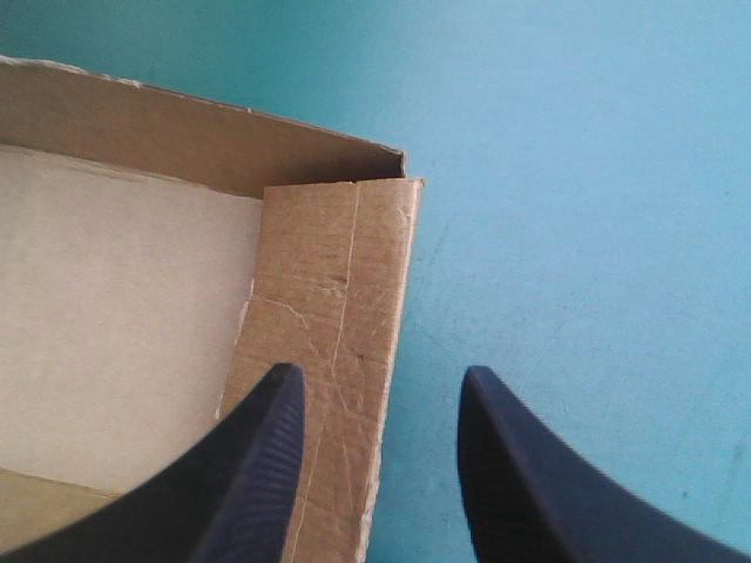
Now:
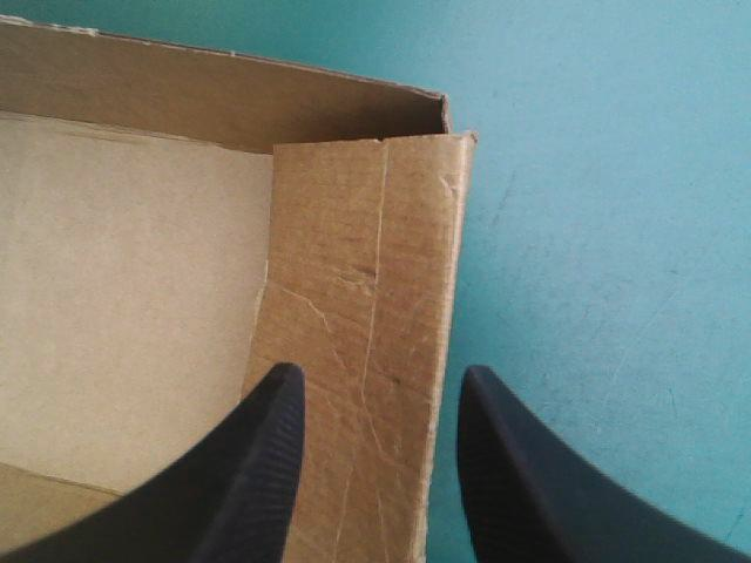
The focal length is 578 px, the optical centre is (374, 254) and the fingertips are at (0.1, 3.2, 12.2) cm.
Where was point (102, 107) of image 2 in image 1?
[113, 147]
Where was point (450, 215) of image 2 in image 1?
[404, 234]
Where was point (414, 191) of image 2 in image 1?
[379, 218]
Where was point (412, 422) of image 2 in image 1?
[372, 384]
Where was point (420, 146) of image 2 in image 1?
[384, 186]
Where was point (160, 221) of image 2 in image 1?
[150, 248]
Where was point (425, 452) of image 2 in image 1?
[381, 404]
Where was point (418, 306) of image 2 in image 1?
[379, 300]
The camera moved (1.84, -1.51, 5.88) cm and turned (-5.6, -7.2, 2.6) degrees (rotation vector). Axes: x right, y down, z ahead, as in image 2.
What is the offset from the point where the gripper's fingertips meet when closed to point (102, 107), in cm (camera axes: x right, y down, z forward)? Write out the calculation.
Same point in image 1: (113, 147)
Lens distortion: small
Corrected for the turn = (113, 147) rotated by (5.6, 7.2, -2.6) degrees = (186, 104)
Shift in x = 186 - 102 = 84 px
Pixels from centre = 186 - 374 = -188 px
Depth = (focal length * move right - pixels from centre * move ahead) / shift = (578 * 1.84 - (-188) * 5.88) / 84 = (1063.52 - (-1105.44)) / 84 = 2168.96 / 84 = 25.8 cm
Right of the camera: about -12.0 cm
Down from the camera: about -6.5 cm
Offset = (right, down, depth) - fingertips = (-12.0, -6.5, 25.8) - (0.1, 3.2, 12.2) = (-12.1, -9.7, 13.6) cm
Between the fingers? no
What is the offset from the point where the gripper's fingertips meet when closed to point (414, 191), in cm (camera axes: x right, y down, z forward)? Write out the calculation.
Same point in image 1: (379, 218)
Lens distortion: small
Corrected for the turn = (379, 218) rotated by (5.6, 7.2, -2.6) degrees = (450, 158)
Shift in x = 450 - 414 = 36 px
Pixels from centre = 450 - 374 = 76 px
Depth = (focal length * move right - pixels from centre * move ahead) / shift = (578 * 1.84 - 76 * 5.88) / 36 = (1063.52 - 446.88) / 36 = 616.64 / 36 = 17.1 cm
Right of the camera = (x - centre x) * depth / focal length = (414 - 374) * 17.1 / 578 = 1.2 cm
Down from the camera = (y - centre y) * depth / focal length = (191 - 254) * 17.1 / 578 = -1.9 cm
Offset = (right, down, depth) - fingertips = (1.2, -1.9, 17.1) - (0.1, 3.2, 12.2) = (1.1, -5.1, 4.9) cm
Between the fingers? no
